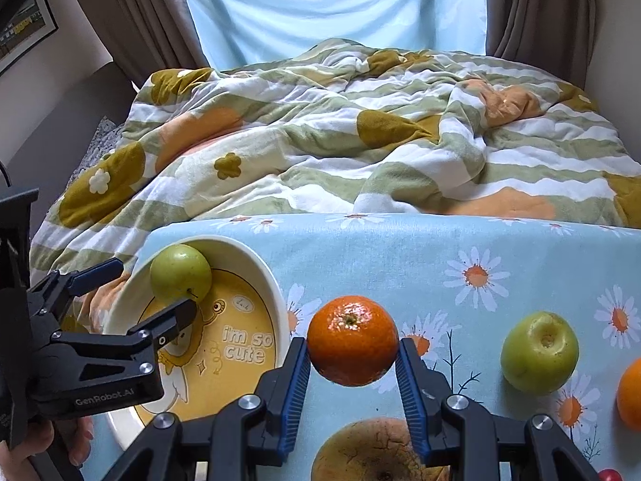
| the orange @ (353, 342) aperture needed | 4 cm. |
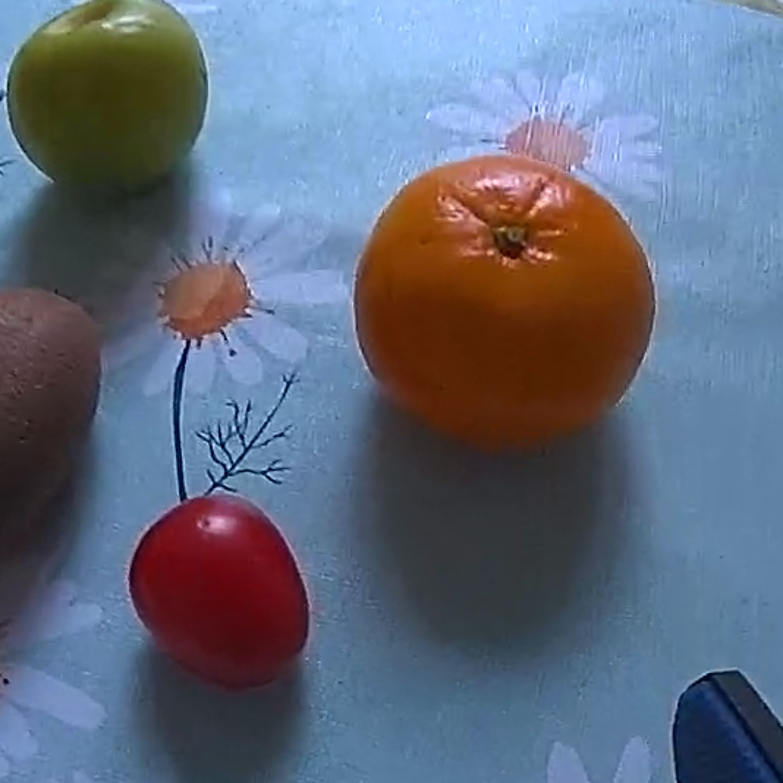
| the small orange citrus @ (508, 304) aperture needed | 6 cm. |
